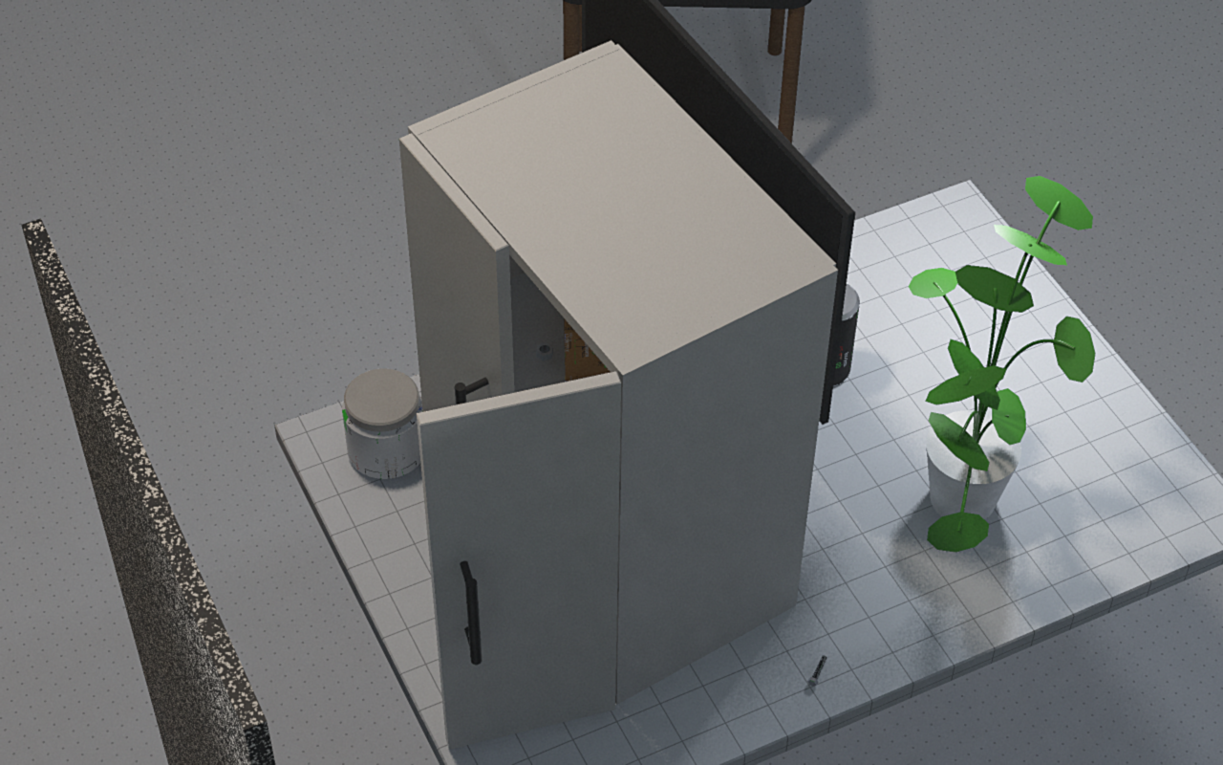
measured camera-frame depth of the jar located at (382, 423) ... 8 ft
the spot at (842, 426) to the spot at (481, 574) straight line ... 2 ft
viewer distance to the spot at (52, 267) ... 7 ft
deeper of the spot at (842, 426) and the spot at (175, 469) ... the spot at (175, 469)
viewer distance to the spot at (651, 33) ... 8 ft
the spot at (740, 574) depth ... 7 ft
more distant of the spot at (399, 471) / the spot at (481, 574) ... the spot at (399, 471)
